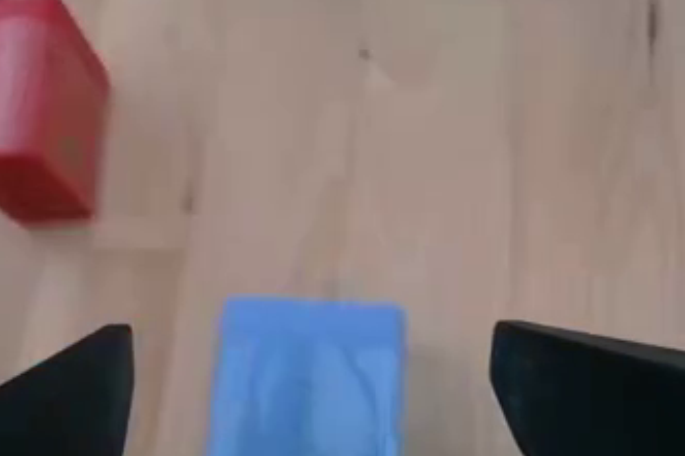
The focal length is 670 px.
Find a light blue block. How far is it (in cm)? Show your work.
Location: (302, 419)
Endpoints: (212, 418), (399, 430)
Size in the image = sqrt((399 - 212)^2 + (430 - 418)^2) = 187 px
True size: about 4.2 cm
Distance = focal length * true size / size in the image = 670 * 4.2 / 187 = 15.0 cm
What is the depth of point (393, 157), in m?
0.203
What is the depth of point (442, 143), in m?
0.201
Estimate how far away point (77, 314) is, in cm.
20.3
